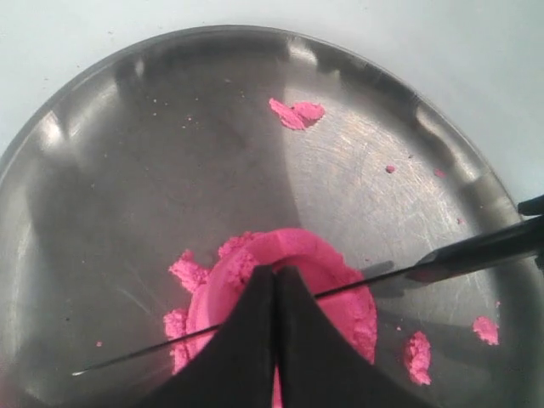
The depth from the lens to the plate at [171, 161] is 7.4 inches.
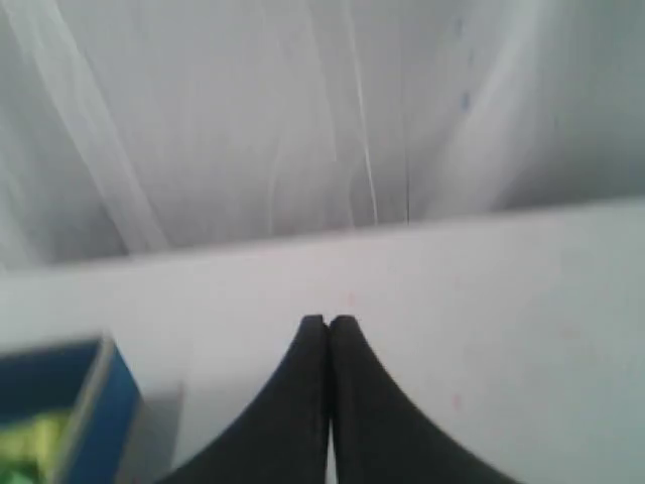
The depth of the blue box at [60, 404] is 16.0 inches.
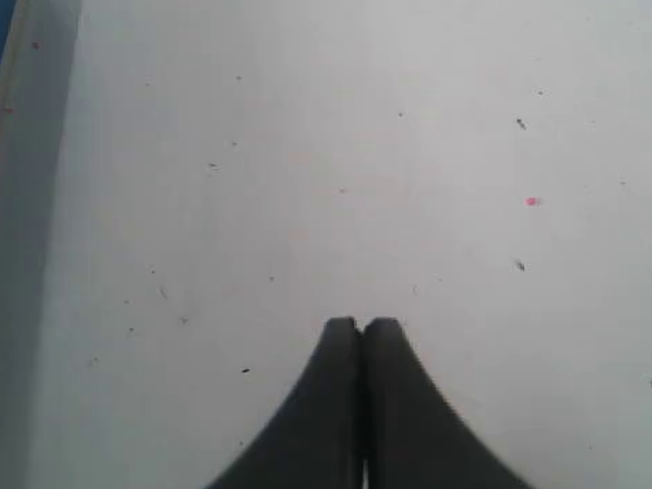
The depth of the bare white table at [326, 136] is 11.9 inches.
